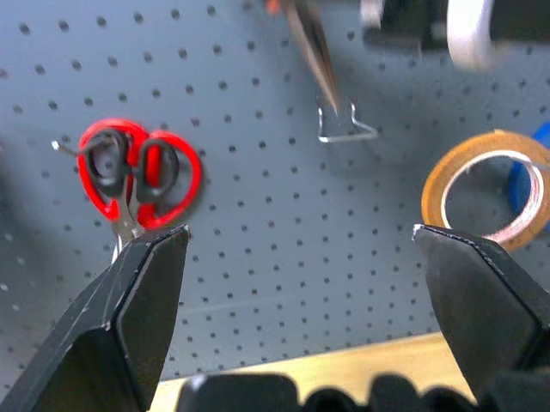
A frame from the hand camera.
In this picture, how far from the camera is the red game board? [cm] This image doesn't seem to have a red game board in it.
